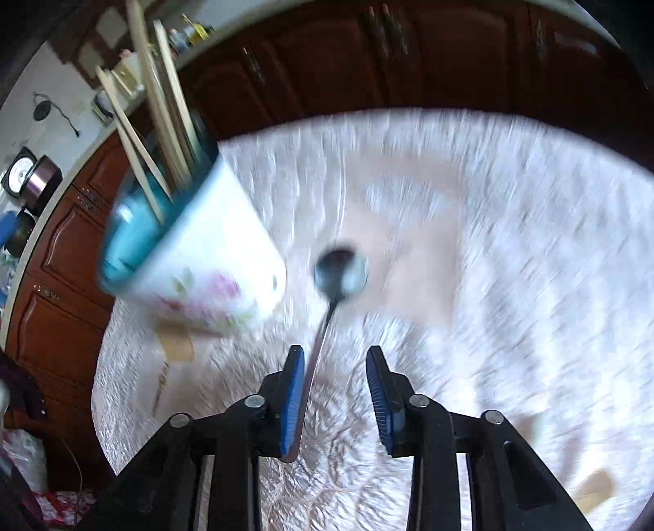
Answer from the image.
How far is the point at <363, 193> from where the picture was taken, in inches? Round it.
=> around 8 inches
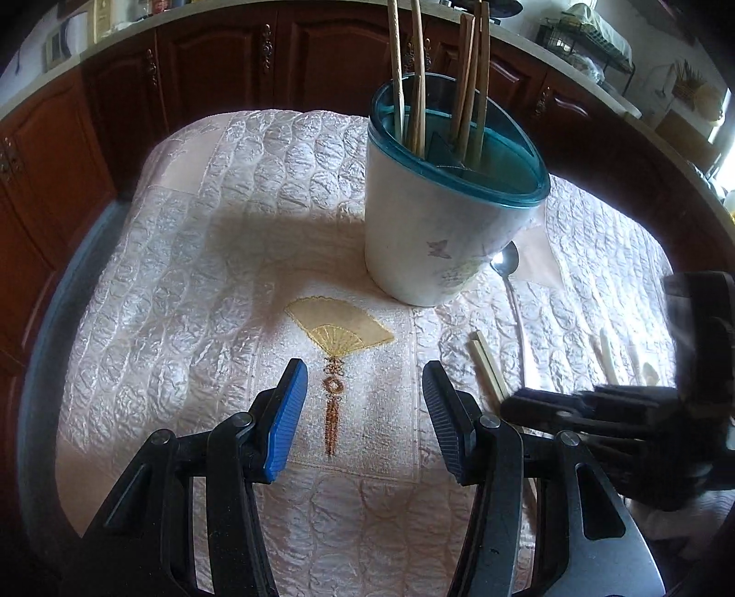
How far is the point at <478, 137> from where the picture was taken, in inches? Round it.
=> around 7 inches
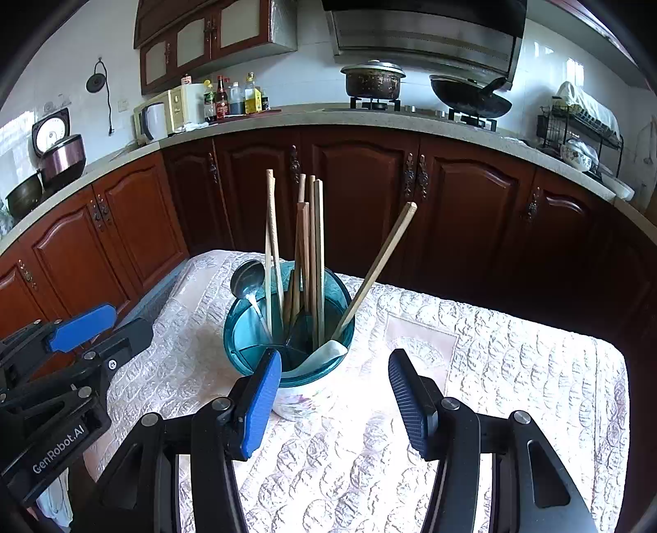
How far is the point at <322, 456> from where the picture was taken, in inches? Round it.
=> around 9 inches
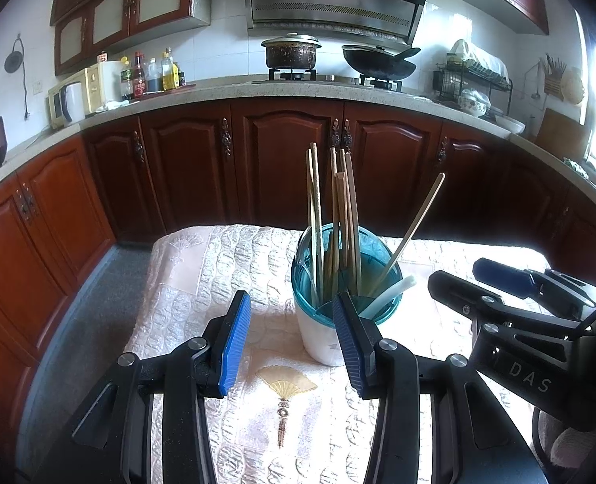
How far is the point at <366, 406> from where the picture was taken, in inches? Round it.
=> around 9 inches
